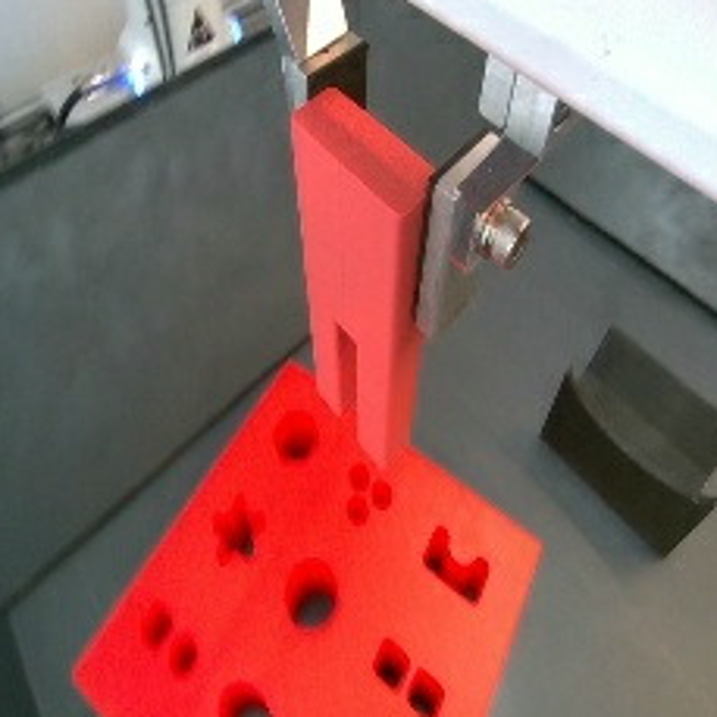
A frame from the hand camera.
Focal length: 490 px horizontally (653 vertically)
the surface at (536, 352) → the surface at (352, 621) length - 28.5cm
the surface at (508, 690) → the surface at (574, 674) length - 5.0cm
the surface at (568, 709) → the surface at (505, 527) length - 10.3cm
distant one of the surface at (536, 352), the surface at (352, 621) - The surface at (536, 352)
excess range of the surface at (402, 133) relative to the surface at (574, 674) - 18.5cm
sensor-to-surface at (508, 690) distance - 35.4cm
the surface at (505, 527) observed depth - 35.9cm
